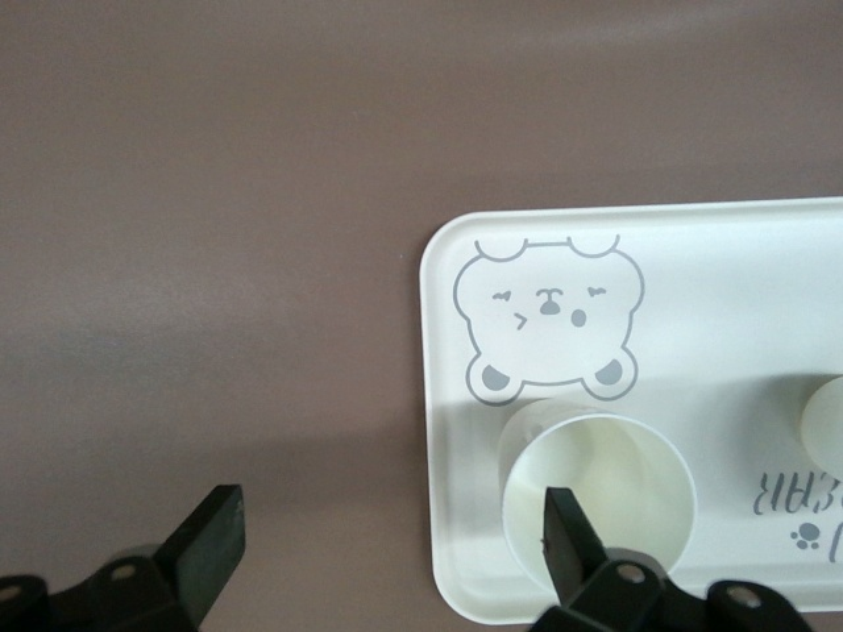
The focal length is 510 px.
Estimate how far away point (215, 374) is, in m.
0.284
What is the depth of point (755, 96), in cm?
27.7
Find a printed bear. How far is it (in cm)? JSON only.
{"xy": [548, 308], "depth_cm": 27.9}
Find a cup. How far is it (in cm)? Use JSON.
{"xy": [821, 424], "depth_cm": 26.4}
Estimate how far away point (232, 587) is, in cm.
28.8
